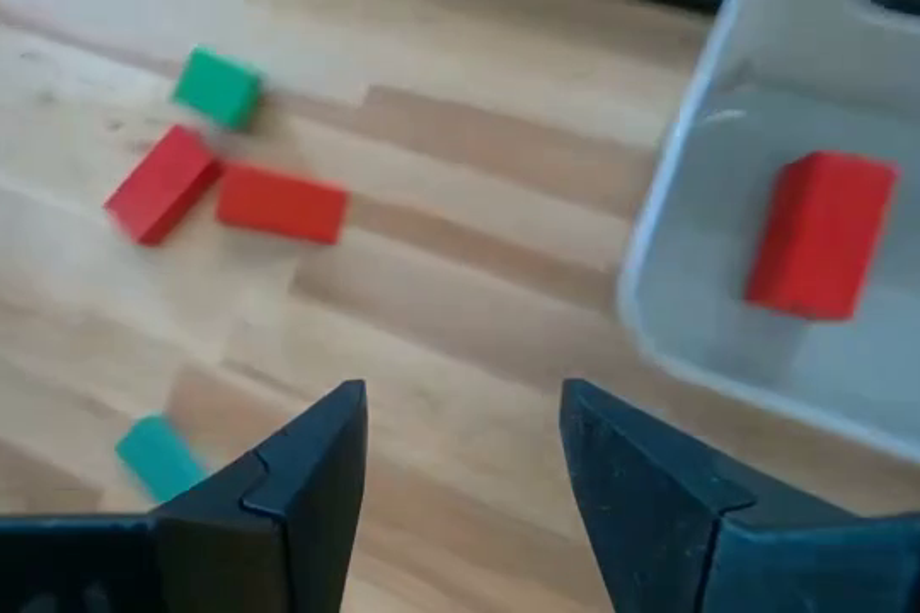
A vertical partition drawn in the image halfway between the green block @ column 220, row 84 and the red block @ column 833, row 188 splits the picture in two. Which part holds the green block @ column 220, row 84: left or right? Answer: Left
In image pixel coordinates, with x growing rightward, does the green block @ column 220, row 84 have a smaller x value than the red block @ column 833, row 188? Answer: Yes
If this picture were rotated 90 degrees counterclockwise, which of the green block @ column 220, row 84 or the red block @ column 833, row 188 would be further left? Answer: The green block
